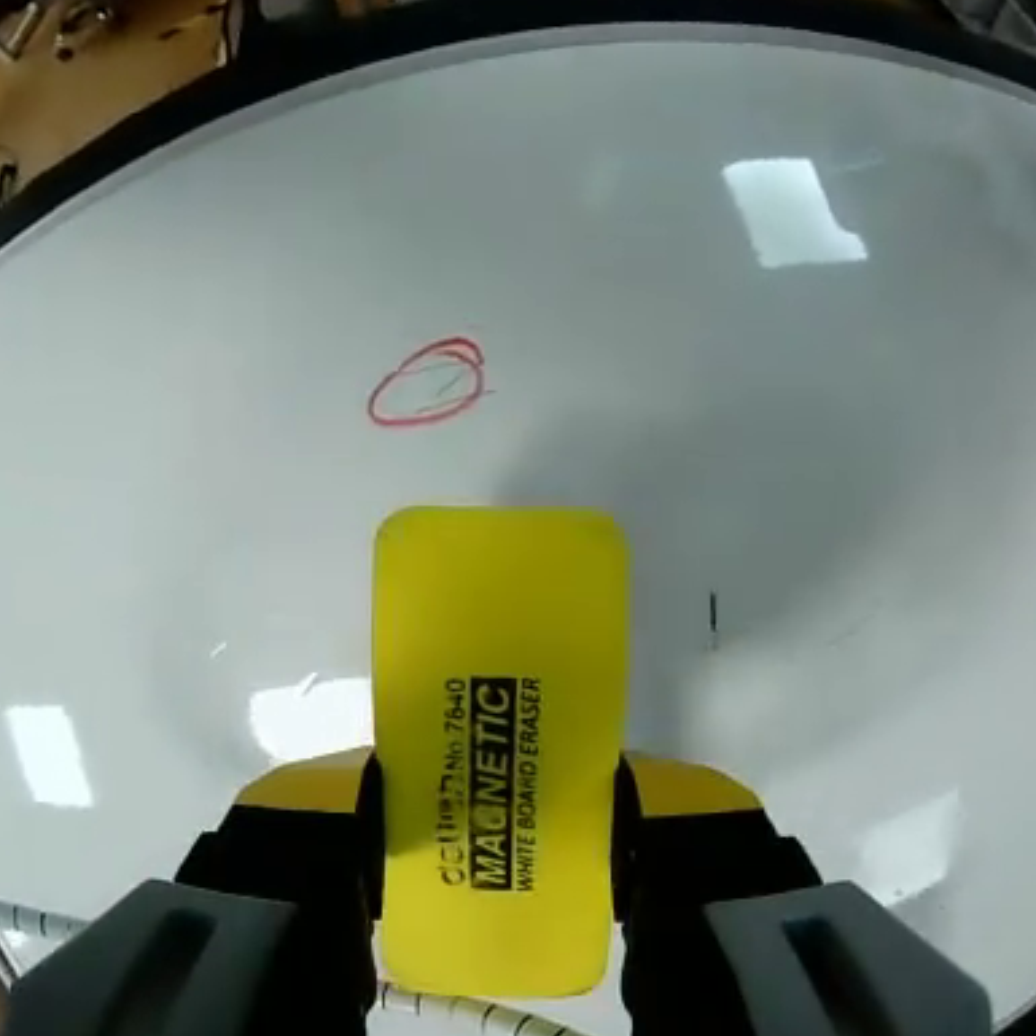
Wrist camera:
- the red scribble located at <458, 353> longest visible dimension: 39mm
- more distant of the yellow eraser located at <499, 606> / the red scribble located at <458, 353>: the red scribble
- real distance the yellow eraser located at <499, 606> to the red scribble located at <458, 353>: 101mm
